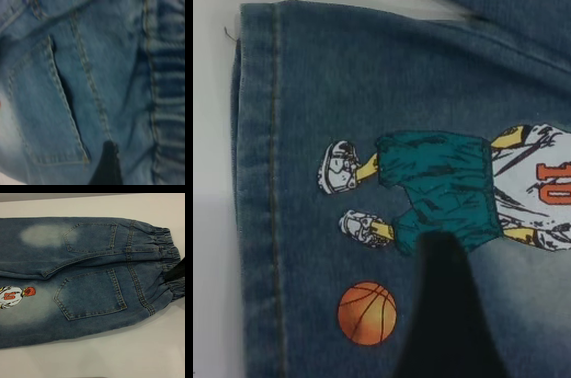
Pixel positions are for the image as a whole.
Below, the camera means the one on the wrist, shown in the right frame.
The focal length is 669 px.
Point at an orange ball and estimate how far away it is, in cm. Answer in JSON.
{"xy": [366, 313], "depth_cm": 30.0}
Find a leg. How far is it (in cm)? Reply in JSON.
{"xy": [455, 185], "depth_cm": 32.3}
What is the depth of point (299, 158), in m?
0.310
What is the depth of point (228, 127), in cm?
31.0
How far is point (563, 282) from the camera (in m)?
0.324
